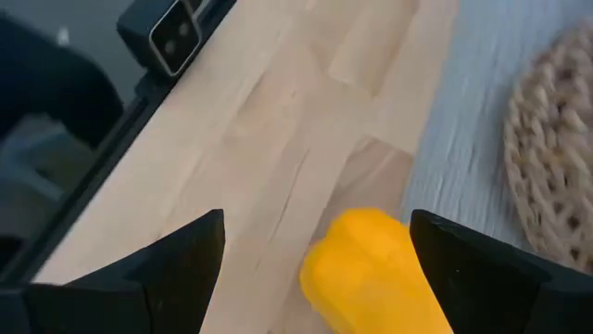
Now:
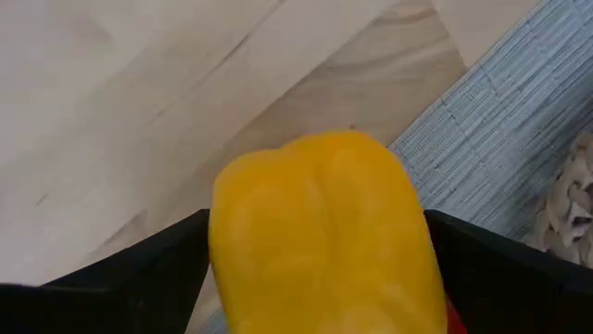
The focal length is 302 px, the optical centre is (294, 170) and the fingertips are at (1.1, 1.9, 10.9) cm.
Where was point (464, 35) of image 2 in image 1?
[400, 142]
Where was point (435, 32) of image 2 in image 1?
[384, 147]
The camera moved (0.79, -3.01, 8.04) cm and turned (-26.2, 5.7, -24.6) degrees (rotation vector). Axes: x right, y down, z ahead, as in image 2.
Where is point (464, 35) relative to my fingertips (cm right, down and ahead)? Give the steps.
Match in image 1: (400, 142)
Lens distortion: small
With the camera's turn undone = (400, 142) rotated by (26.2, -5.7, 24.6) degrees = (412, 42)
Disparity in x = 412 - 464 = -52 px
Pixels from centre = 412 - 294 = 118 px
Depth = (focal length × move right - pixels from centre × move ahead) / disparity = (302 × 0.79 - 118 × 8.04) / (-52) = (238.58 - 948.72) / (-52) = -710.14 / (-52) = 13.7 cm
Right of the camera = (x - centre x) × depth / focal length = (464 - 294) × 13.7 / 302 = 7.7 cm
Down from the camera = (y - centre y) × depth / focal length = (35 - 170) × 13.7 / 302 = -6.1 cm
From the fingertips = (right, down, depth) - fingertips = (7.7, -6.1, 13.7) - (1.1, 1.9, 10.9) = (6.6, -8.0, 2.8) cm
If I closed now, would that point be between the fingertips? no
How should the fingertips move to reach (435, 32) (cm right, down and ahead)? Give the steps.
Match in image 1: (384, 147)
Lens distortion: small
With the camera's turn undone = (384, 147) rotated by (26.2, -5.7, 24.6) degrees = (394, 40)
Disparity in x = 394 - 435 = -41 px
Pixels from centre = 394 - 294 = 100 px
Depth = (focal length × move right - pixels from centre × move ahead) / disparity = (302 × 0.79 - 100 × 8.04) / (-41) = (238.58 - 804) / (-41) = -565.42 / (-41) = 13.8 cm
Right of the camera = (x - centre x) × depth / focal length = (435 - 294) × 13.8 / 302 = 6.4 cm
Down from the camera = (y - centre y) × depth / focal length = (32 - 170) × 13.8 / 302 = -6.3 cm
From the fingertips = (right, down, depth) - fingertips = (6.4, -6.3, 13.8) - (1.1, 1.9, 10.9) = (5.3, -8.2, 2.9) cm
If I closed now, would that point be between the fingertips? no
